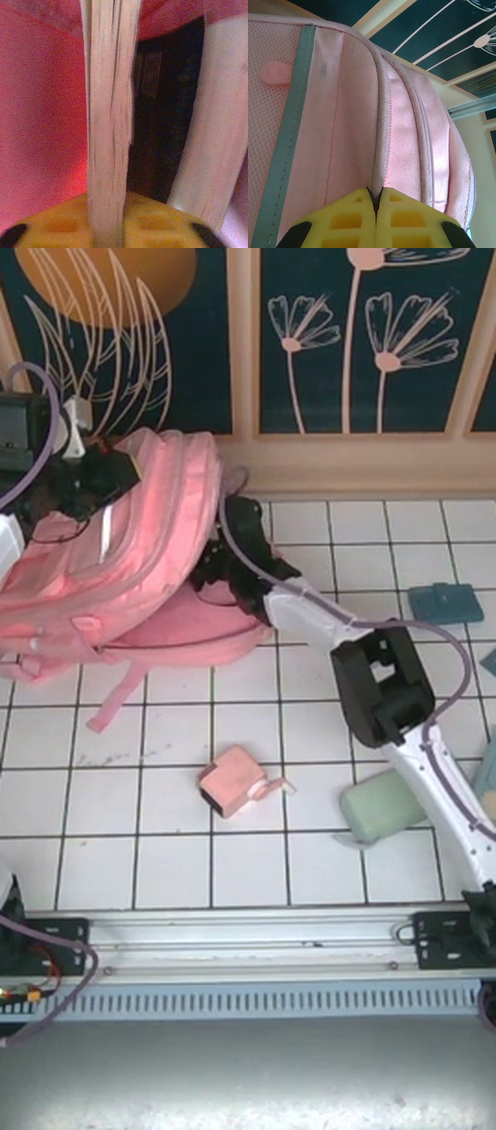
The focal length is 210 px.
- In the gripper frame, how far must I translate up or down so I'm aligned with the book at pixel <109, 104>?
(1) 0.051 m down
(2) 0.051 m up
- (2)
